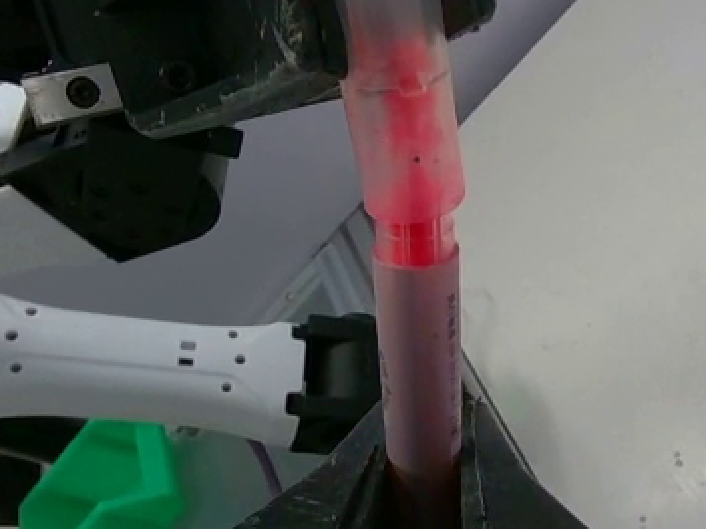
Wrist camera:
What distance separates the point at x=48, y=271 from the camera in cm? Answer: 72.9 cm
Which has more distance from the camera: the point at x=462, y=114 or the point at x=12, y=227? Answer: The point at x=462, y=114
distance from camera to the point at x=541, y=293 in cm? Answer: 56.4 cm
